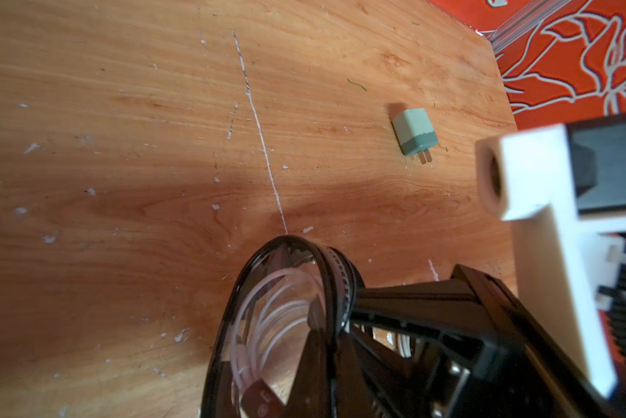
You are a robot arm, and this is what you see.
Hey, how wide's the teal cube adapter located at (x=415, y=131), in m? Approximately 0.043m.
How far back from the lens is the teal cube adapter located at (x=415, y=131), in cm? Approximately 27.8cm.
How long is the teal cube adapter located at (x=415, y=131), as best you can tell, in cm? Approximately 6.3cm.
